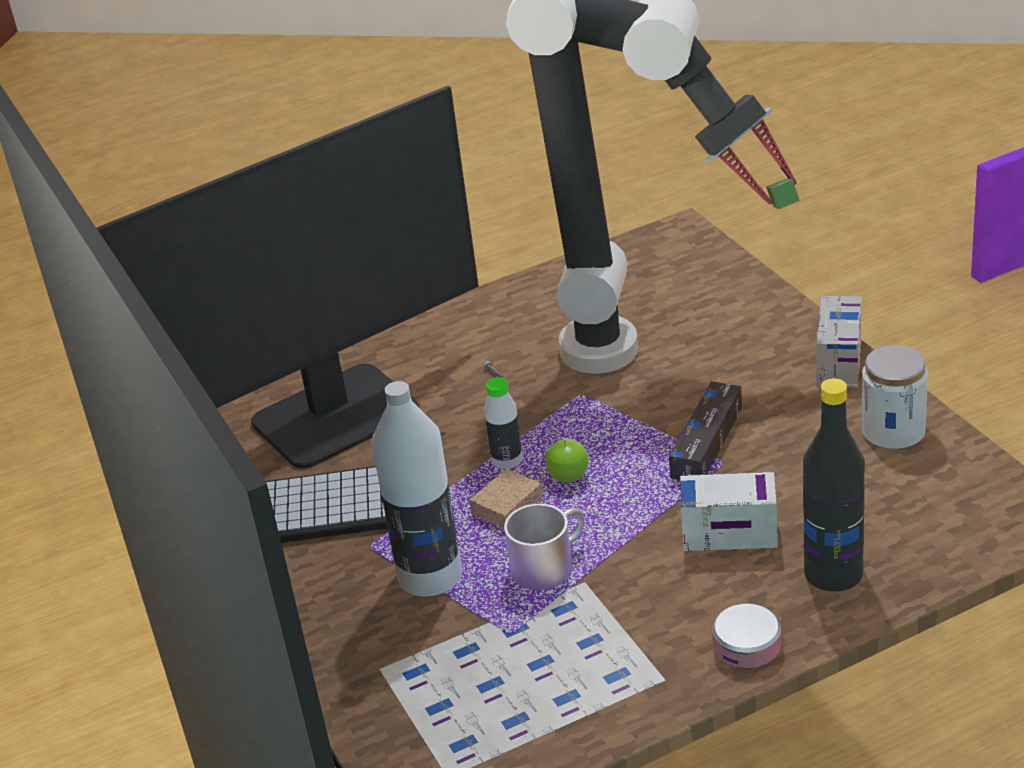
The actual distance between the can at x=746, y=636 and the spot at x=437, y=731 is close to forty centimetres.
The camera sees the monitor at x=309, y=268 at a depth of two hundred fifty-four centimetres.
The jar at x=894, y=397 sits two hundred forty-four centimetres from the camera.
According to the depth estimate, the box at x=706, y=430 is two hundred fifty-one centimetres from the camera.
